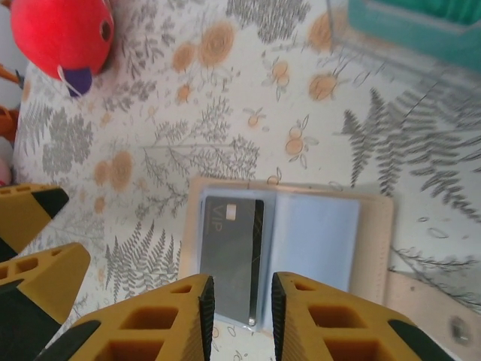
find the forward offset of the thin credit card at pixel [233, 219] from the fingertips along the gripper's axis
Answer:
11.3 cm.
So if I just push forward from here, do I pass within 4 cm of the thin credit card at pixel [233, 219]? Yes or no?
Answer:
No.
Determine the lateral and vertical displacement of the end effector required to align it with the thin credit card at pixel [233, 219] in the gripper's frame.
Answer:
Left: 0.6 cm; down: 5.0 cm.
